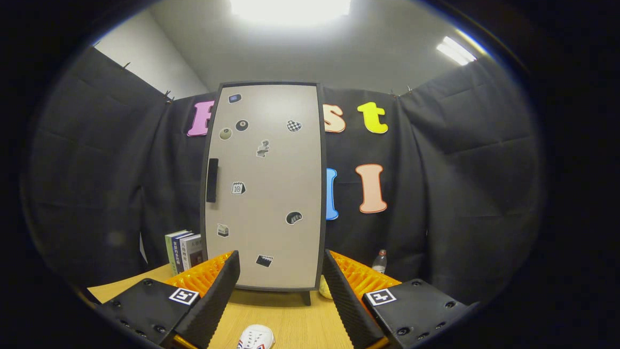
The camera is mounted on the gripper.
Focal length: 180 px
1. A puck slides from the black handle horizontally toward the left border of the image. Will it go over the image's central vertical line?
No
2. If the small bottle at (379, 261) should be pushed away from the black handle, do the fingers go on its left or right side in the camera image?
Left
